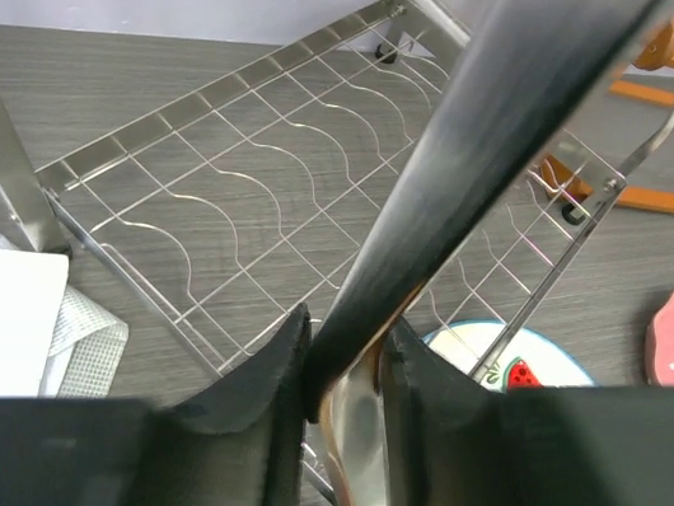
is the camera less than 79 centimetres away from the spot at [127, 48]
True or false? true
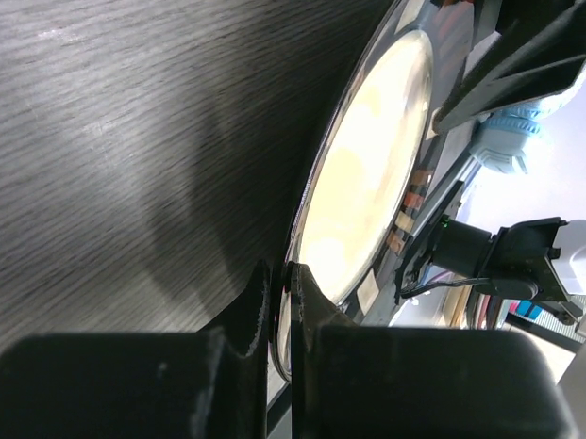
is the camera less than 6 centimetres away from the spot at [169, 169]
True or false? false
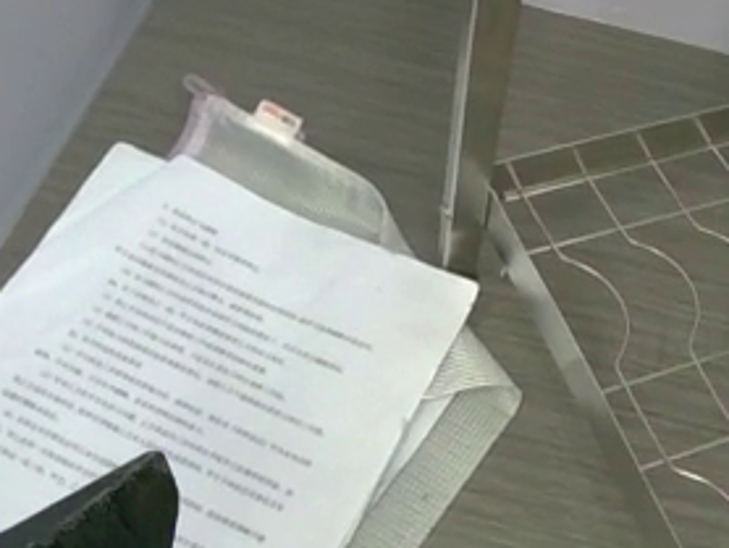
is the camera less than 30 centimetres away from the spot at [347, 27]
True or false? false
